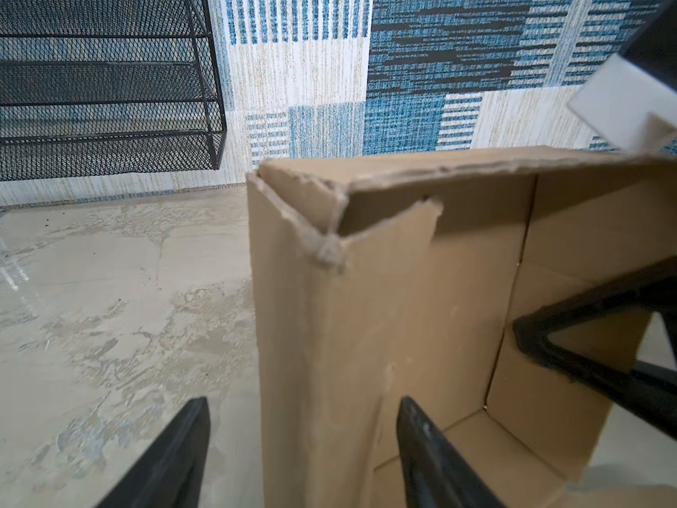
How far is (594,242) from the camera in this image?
5.94 inches

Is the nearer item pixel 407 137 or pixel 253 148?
pixel 253 148

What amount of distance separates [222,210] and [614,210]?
0.398 metres

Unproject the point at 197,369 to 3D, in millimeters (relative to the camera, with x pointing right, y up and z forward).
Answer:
(-114, -85, 235)

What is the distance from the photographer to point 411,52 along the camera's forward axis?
0.484 m

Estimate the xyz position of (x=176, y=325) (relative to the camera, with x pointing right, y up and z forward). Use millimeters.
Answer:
(-149, -61, 265)

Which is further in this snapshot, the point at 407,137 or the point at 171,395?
the point at 407,137

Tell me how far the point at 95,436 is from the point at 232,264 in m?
0.180

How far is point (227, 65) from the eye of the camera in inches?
16.58

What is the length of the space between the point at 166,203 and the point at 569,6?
2.258 feet

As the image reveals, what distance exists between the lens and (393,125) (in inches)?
21.17

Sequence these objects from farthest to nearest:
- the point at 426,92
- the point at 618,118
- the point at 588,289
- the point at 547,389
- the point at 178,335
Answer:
the point at 426,92
the point at 178,335
the point at 547,389
the point at 588,289
the point at 618,118

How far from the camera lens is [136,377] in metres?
0.225

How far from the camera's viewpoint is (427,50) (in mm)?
489

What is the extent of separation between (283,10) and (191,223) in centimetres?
30.5

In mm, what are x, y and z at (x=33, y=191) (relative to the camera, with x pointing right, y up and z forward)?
(-495, 94, 432)

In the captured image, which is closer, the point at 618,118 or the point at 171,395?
the point at 618,118

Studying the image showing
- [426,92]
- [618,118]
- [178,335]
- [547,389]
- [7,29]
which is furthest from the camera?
[426,92]

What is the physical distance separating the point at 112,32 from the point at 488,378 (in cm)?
51.1

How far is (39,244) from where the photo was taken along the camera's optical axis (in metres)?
0.343

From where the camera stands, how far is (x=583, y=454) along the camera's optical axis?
173mm

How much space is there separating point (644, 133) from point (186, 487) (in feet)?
0.595

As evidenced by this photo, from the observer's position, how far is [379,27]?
451 millimetres
